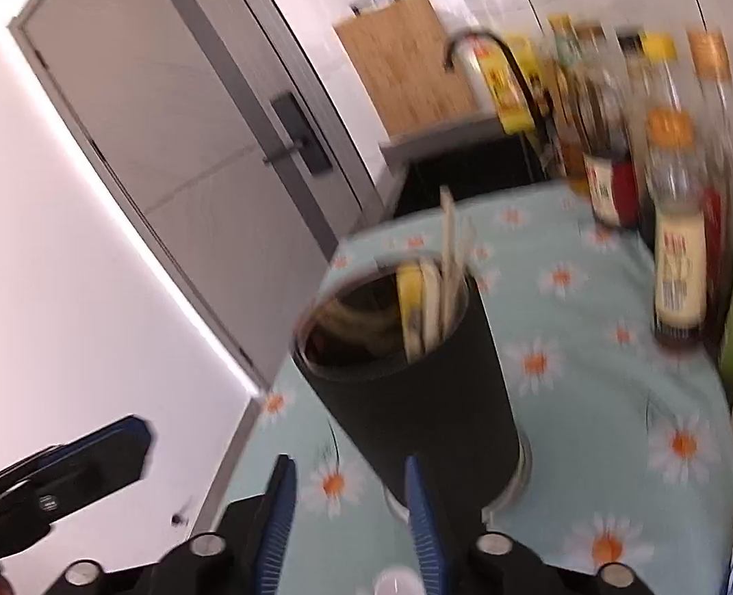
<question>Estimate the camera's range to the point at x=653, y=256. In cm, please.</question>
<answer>39.2 centimeters</answer>
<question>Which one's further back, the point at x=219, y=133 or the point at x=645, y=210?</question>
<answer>the point at x=219, y=133</answer>
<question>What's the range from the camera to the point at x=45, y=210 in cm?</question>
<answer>117.2 centimeters</answer>
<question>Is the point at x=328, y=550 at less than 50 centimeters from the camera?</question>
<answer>yes</answer>
